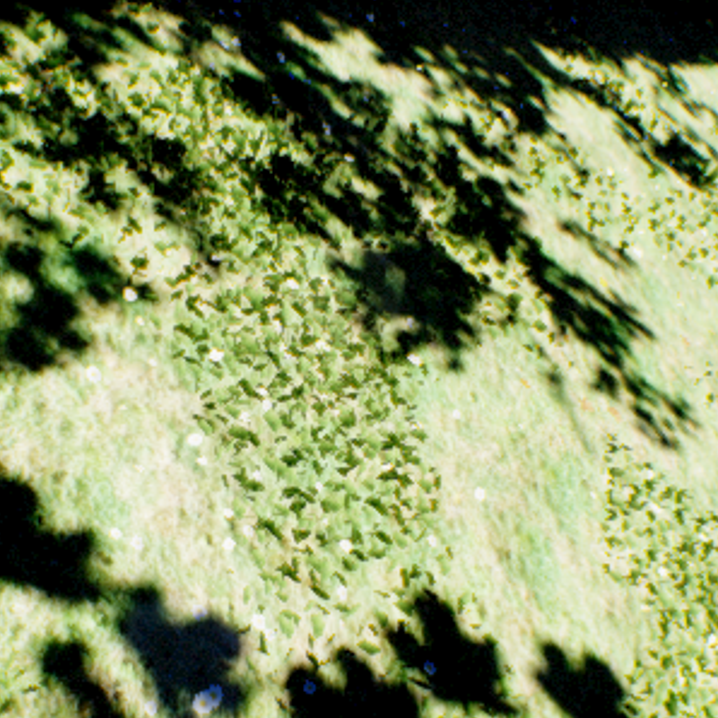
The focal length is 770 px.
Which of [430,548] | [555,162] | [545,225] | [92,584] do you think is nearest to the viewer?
[92,584]

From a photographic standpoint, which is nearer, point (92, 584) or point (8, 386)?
point (92, 584)

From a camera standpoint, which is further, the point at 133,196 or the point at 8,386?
the point at 133,196

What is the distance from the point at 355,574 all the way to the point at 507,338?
279cm

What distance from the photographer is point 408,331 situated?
5649mm

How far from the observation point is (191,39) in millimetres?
5974

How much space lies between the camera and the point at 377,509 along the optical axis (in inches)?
179

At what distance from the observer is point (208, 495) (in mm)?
3915

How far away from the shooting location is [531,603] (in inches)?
193

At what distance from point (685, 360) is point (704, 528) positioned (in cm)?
201

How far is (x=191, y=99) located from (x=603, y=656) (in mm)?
4715

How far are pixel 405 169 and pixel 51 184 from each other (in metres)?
3.18

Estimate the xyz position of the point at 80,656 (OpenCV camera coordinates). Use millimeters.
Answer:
(-1199, 1282, 3091)

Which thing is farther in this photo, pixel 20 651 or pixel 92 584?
pixel 92 584

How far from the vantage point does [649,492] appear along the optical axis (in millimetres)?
6286

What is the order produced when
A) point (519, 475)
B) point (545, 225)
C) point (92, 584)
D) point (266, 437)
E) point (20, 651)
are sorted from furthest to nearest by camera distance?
point (545, 225), point (519, 475), point (266, 437), point (92, 584), point (20, 651)

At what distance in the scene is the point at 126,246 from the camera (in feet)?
14.8

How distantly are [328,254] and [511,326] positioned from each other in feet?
5.73

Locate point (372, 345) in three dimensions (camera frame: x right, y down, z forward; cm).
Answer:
(7, -7, 526)

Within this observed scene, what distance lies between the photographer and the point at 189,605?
11.5 feet

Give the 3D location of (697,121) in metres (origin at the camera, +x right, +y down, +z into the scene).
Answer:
(4.83, -3.35, 12.28)

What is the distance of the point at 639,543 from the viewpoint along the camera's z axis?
5942 mm

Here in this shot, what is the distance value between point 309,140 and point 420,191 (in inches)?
44.4
